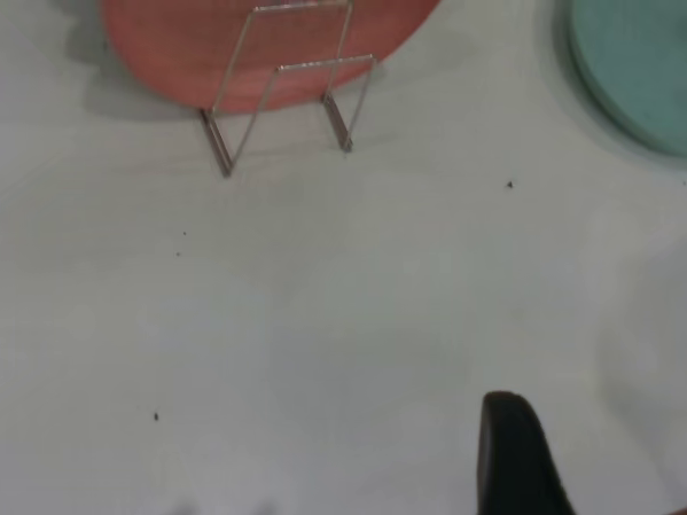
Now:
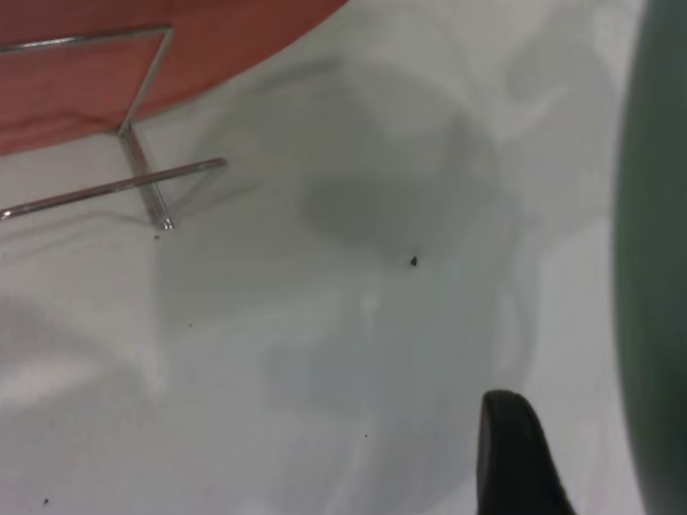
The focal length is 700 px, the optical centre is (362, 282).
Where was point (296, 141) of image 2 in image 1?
[426, 109]
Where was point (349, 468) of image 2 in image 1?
[467, 306]
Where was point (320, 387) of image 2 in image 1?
[446, 253]
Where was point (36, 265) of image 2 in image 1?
[281, 166]
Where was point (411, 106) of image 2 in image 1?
[504, 91]
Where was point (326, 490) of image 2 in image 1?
[452, 316]
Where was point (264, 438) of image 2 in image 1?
[409, 277]
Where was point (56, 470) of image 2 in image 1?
[291, 273]
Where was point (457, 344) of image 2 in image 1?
[545, 240]
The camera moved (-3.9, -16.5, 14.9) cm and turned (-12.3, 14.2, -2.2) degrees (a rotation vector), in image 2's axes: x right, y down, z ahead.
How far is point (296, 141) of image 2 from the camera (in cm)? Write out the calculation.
Match in image 1: (426, 109)
Lens distortion: small
Corrected for the turn = (426, 109) rotated by (12.3, -14.2, 2.2) degrees = (259, -65)
Disparity in y = -65 − 141 = -206 px
Pixels from centre = -65 − 282 = -347 px
Depth = (focal length × move down − pixels from centre × move ahead) / disparity = (700 × (-16.5) − (-347) × 14.9) / (-206) = (-11550 − (-5170.3)) / (-206) = -6379.7 / (-206) = 31.0 cm
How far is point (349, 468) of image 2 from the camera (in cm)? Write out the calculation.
Match in image 1: (467, 306)
Lens distortion: small
Corrected for the turn = (467, 306) rotated by (12.3, -14.2, 2.2) degrees = (294, 155)
Disparity in y = 155 − 468 = -313 px
Pixels from centre = 155 − 282 = -127 px
Depth = (focal length × move down − pixels from centre × move ahead) / disparity = (700 × (-16.5) − (-127) × 14.9) / (-313) = (-11550 − (-1892.3)) / (-313) = -9657.7 / (-313) = 30.9 cm
